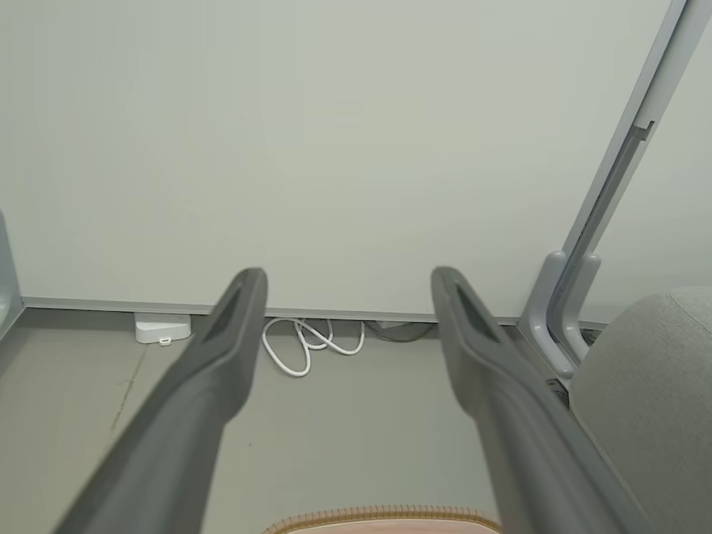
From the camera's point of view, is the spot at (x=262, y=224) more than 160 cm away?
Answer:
no
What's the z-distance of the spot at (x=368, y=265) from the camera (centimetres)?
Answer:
78.4 cm
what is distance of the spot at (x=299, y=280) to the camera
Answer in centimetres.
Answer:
77.9 cm
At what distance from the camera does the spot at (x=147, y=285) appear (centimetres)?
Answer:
73.7 cm
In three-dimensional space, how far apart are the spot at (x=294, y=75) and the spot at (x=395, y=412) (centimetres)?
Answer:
54.7 cm
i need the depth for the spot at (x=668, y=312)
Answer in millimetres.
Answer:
543 mm
